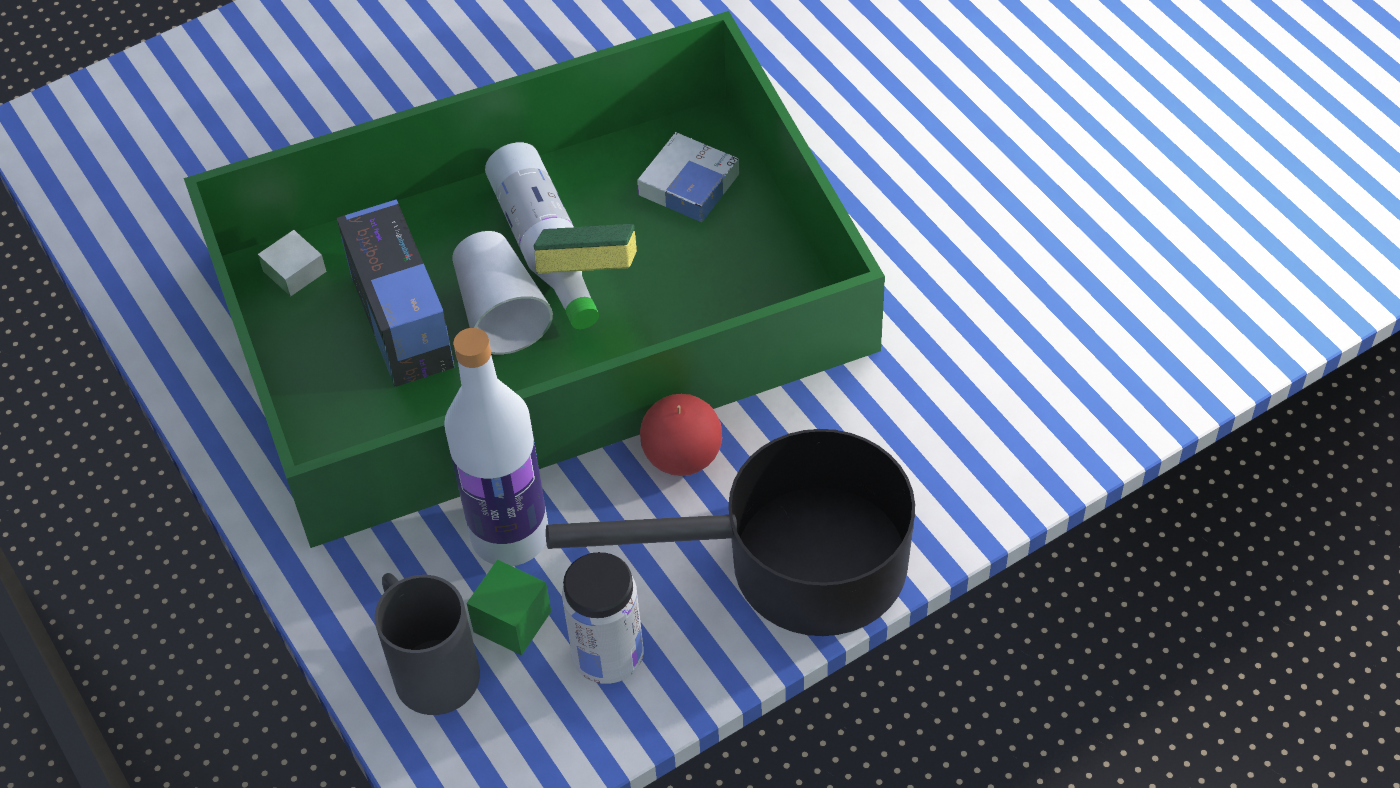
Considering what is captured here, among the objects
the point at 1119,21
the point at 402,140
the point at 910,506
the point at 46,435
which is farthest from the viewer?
the point at 46,435

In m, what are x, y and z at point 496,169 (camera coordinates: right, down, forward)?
(-0.215, -0.237, 2.255)

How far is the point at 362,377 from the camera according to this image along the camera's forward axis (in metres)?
2.162

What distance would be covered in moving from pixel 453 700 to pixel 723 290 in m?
0.539

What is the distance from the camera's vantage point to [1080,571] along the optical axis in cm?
298.6

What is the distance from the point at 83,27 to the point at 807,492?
2145mm

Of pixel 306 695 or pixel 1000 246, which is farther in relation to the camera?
pixel 306 695

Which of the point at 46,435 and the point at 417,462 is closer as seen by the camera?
the point at 417,462

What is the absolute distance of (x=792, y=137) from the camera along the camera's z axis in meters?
2.177

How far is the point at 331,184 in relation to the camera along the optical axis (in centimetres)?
224.5

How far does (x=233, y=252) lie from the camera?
7.436 feet

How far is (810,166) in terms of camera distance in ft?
7.062

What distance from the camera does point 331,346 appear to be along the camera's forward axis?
7.176 feet

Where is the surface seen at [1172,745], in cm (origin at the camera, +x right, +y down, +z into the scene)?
(62.5, 46.5, 282.3)

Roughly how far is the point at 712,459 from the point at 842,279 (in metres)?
0.251

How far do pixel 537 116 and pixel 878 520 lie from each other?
1.953 ft

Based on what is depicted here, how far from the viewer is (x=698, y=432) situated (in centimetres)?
203.0
